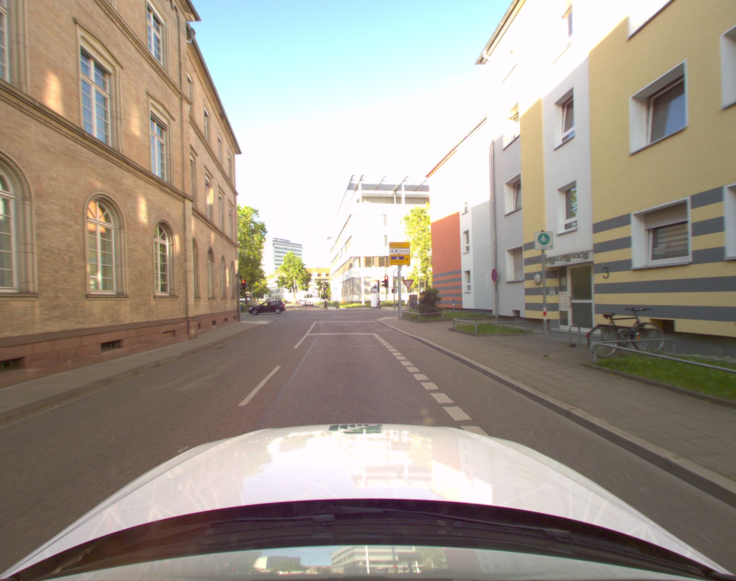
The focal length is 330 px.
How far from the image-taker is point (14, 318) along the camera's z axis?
630 cm

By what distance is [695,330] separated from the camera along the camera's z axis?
6.99 meters

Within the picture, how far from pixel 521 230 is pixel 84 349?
1454cm

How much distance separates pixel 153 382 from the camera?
6.54 metres

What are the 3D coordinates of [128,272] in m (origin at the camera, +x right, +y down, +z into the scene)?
(-7.44, -0.54, 9.79)

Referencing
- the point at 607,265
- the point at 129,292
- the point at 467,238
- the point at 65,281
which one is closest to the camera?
the point at 65,281

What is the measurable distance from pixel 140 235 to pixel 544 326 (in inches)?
558

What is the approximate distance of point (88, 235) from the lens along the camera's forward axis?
836 centimetres

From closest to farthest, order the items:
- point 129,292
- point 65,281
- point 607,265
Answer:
1. point 65,281
2. point 607,265
3. point 129,292

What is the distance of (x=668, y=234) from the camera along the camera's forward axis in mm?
8081

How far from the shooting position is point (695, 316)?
22.9 ft

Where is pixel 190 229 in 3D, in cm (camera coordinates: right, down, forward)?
(-761, -258, 1372)

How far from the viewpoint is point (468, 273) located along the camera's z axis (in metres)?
24.0

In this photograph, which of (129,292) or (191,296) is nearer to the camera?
(129,292)

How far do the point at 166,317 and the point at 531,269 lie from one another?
13577 millimetres

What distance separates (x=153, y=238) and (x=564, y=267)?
14.2m

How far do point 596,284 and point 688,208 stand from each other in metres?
2.75

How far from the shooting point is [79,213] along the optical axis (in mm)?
8061

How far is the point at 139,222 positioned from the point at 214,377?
6977mm

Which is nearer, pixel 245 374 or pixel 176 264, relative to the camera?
pixel 245 374

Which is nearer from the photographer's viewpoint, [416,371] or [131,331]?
[416,371]

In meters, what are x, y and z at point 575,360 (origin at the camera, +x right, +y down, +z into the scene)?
(4.39, 1.47, 7.15)

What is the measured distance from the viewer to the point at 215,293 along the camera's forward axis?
61.3 feet
